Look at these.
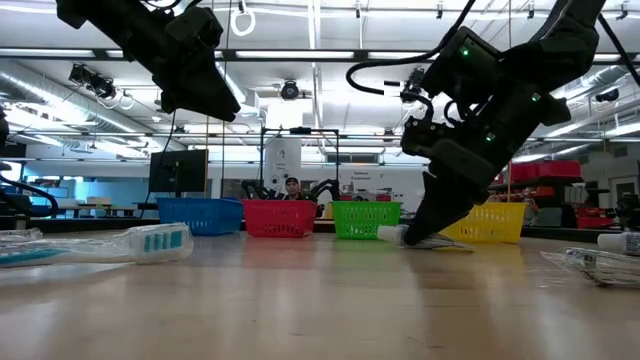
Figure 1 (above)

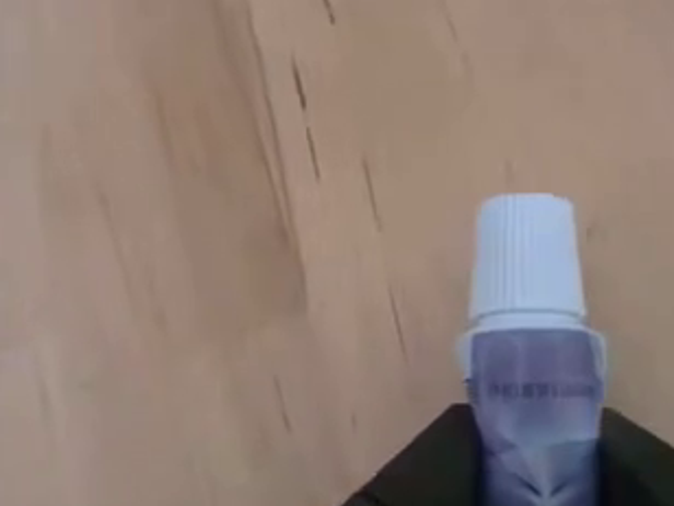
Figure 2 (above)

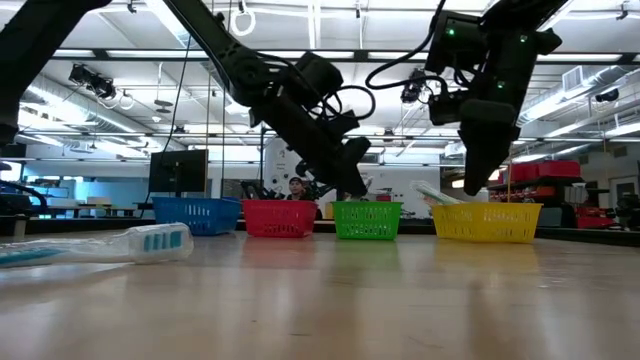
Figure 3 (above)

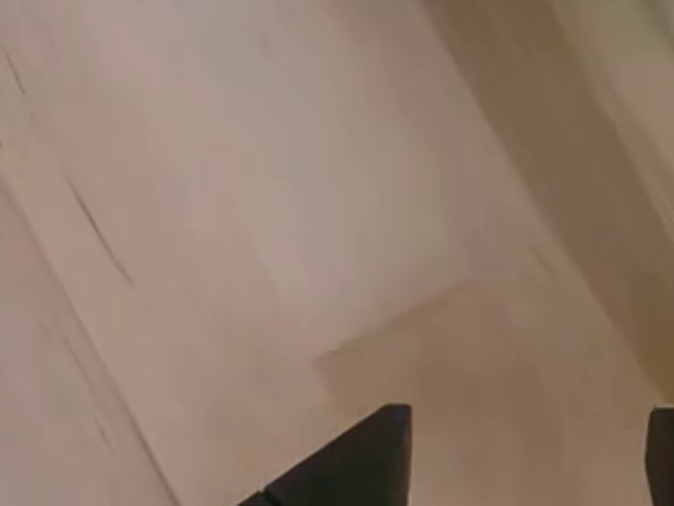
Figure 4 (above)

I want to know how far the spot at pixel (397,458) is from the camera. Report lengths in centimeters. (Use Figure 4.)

8.9 cm

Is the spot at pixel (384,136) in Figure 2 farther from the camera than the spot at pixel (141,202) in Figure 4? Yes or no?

no

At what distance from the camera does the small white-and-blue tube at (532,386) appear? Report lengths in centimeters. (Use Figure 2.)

8.9 cm

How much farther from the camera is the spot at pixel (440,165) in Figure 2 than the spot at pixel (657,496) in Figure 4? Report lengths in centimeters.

4.2 cm

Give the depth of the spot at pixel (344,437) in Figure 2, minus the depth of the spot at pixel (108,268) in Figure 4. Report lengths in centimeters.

-7.0 cm

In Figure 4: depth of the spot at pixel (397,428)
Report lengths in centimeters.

9.3 cm

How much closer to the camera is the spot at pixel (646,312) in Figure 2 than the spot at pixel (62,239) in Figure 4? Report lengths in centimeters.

7.9 cm

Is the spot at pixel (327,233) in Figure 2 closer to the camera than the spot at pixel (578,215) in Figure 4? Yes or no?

yes

